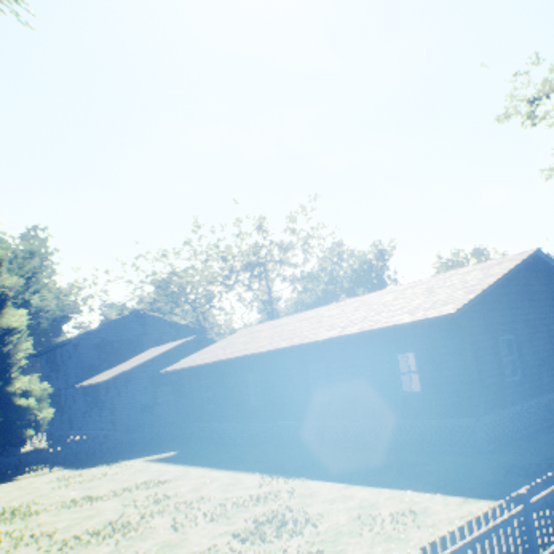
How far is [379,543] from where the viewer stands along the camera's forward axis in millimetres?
9297

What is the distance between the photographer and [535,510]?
710cm

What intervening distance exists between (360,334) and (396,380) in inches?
88.7

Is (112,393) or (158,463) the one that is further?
(112,393)

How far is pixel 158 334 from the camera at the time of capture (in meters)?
45.8

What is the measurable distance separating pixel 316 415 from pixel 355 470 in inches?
236

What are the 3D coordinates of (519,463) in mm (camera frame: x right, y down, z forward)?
(6793, 5229, 13280)

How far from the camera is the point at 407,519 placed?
10353 mm

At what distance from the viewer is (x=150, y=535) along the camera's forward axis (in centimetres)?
1255

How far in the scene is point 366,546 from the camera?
9259mm

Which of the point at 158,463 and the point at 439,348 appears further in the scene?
the point at 158,463

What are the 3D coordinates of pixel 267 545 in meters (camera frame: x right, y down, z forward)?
(-0.16, 5.62, 10.34)

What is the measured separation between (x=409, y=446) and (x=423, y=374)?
2.84 m

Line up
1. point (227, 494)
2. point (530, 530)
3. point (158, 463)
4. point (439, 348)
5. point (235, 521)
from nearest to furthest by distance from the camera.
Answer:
point (530, 530) < point (235, 521) < point (227, 494) < point (439, 348) < point (158, 463)

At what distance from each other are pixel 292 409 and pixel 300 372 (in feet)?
6.21

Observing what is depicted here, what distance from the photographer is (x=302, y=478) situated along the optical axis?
1572 centimetres

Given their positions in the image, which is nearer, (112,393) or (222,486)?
(222,486)

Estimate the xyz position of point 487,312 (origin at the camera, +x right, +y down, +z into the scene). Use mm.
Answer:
(7419, 1266, 17140)

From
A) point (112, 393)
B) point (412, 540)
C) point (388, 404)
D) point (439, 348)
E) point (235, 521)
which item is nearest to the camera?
point (412, 540)

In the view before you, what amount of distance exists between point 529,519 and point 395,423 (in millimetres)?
11802

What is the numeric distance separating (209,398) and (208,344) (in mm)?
5560

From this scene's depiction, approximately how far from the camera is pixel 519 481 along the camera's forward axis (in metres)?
11.7

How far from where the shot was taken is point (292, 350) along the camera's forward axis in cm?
2325
